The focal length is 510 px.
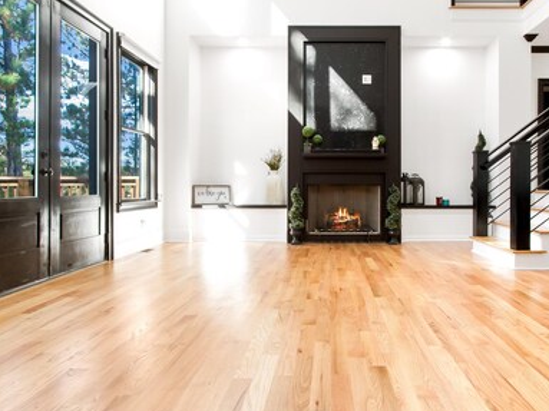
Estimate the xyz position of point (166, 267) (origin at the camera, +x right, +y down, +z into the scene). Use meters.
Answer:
(-1.00, 0.59, 5.06)

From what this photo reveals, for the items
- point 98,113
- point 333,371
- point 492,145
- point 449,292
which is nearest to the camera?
point 333,371

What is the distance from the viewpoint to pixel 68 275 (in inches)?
184

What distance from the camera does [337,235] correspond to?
276 inches

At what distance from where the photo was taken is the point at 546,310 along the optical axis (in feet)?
9.71

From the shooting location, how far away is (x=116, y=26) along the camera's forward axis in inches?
227

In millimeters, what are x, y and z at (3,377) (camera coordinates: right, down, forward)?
(-1037, 669, 2145)

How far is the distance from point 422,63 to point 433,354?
6.05 m

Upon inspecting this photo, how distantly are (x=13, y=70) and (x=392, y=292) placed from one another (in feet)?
10.3

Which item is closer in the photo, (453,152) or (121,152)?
(121,152)

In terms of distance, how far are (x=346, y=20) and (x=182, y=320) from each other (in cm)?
529

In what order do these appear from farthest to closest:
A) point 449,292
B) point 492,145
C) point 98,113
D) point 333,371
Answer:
point 492,145
point 98,113
point 449,292
point 333,371

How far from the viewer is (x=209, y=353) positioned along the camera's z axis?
234 centimetres

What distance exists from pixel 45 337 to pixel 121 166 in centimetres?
356

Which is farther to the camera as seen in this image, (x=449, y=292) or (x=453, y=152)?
(x=453, y=152)

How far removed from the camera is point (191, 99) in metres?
7.33

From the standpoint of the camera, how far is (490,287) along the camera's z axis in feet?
12.2

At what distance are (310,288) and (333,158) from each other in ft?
11.0

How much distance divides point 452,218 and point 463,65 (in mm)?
2304

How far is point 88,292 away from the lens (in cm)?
387

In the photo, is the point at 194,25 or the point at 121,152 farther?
the point at 194,25

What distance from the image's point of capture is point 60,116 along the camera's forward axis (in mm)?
4602

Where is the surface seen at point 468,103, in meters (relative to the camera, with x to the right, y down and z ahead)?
(2.87, -1.51, 7.31)
